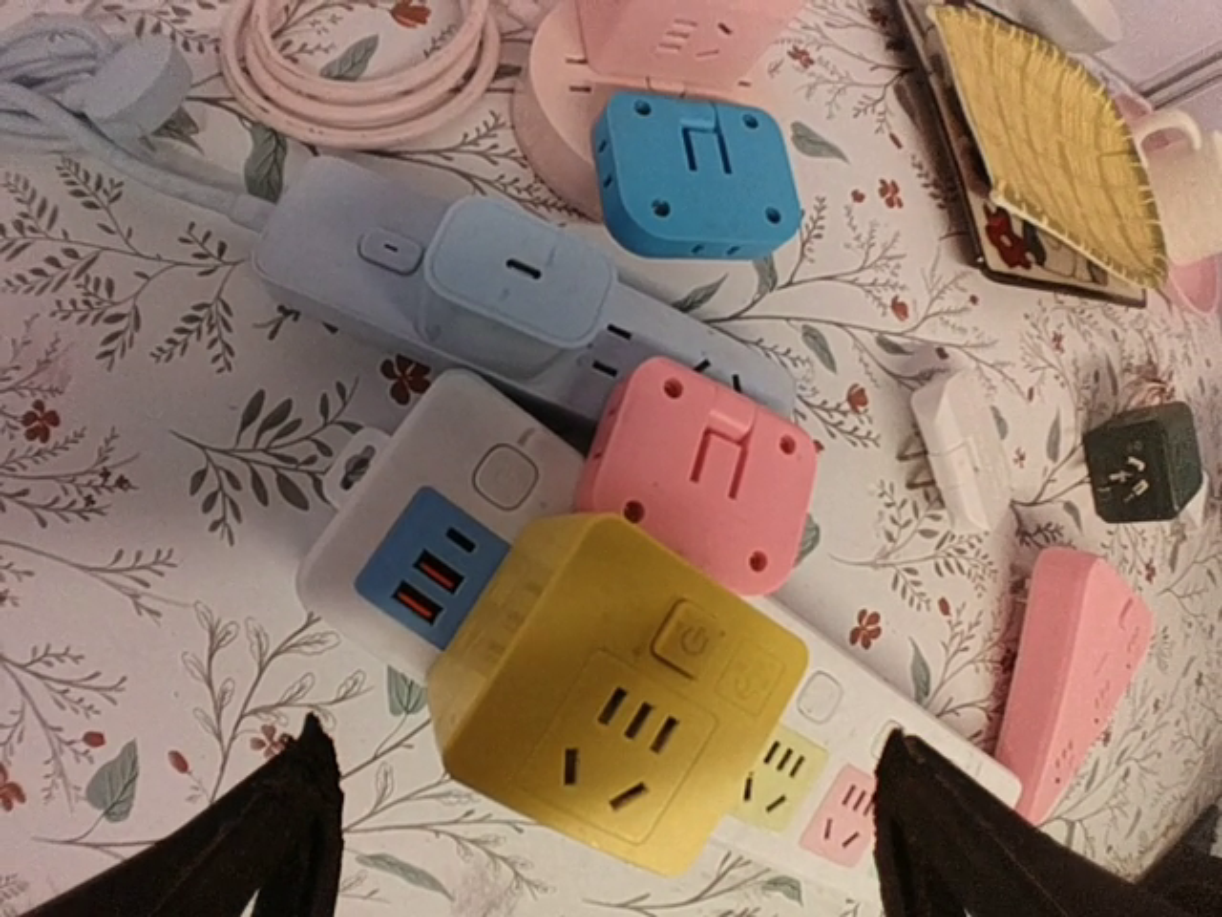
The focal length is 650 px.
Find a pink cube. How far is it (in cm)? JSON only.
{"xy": [690, 42], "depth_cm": 18.5}
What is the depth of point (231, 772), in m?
0.163
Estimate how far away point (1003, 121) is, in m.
0.279
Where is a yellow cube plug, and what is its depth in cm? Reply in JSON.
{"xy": [608, 692], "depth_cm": 11.5}
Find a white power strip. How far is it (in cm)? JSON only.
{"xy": [468, 469], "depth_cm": 17.0}
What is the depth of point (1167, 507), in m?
0.260
